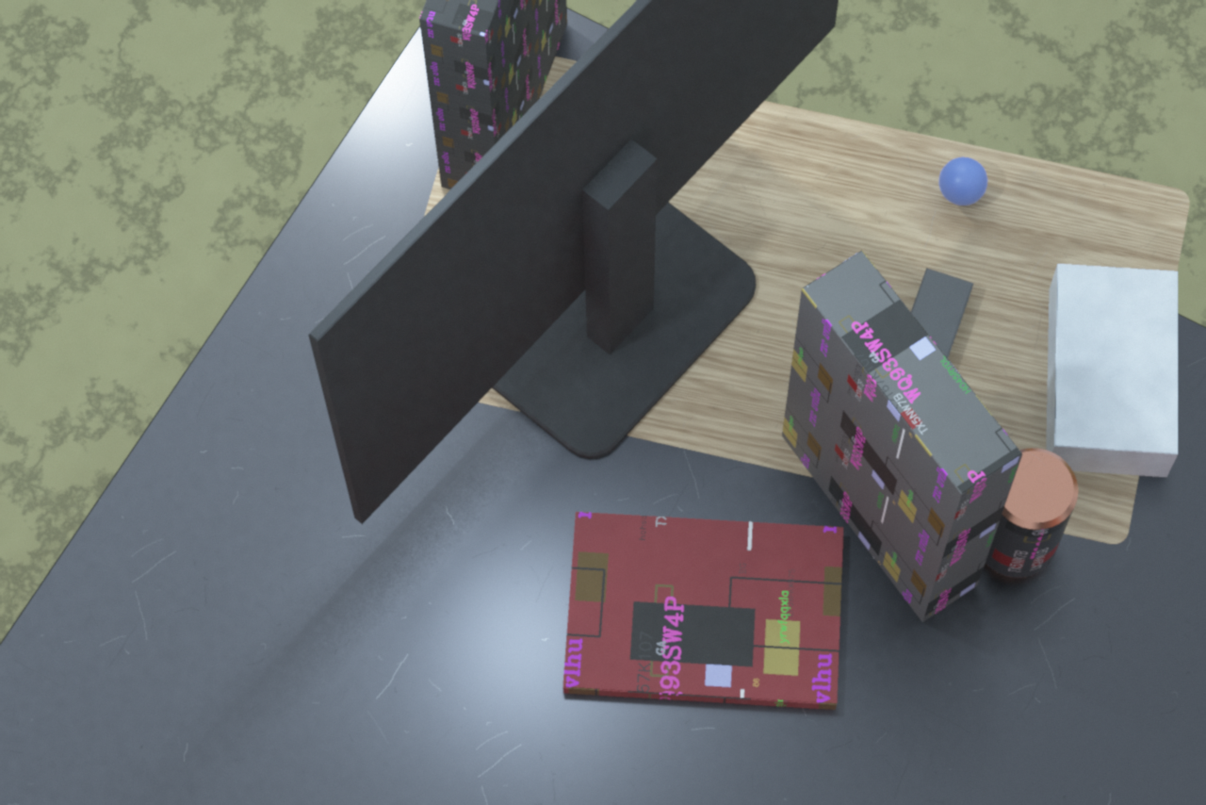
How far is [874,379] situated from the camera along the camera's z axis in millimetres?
2071

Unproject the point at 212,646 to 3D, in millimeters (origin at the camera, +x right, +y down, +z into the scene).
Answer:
(-308, 192, 2305)

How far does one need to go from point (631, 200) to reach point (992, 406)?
1.292ft

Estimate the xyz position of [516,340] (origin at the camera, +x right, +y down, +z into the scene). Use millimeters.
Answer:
(-66, -48, 2253)

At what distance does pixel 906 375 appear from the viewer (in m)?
2.072

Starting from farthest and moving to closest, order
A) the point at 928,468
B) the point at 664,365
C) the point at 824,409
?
the point at 664,365 > the point at 824,409 > the point at 928,468

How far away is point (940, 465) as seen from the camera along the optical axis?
2047 mm

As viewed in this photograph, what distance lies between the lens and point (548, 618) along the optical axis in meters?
2.311

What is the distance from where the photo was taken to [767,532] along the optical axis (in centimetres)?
232.2

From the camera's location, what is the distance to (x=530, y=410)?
7.766 feet

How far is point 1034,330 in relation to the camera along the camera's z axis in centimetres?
240.2

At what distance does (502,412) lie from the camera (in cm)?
237.8

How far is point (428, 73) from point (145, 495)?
41.2cm

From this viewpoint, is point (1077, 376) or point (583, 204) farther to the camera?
point (1077, 376)

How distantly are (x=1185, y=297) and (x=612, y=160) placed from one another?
120.1 centimetres

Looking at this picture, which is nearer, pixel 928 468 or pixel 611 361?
pixel 928 468

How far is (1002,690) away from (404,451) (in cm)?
50.5

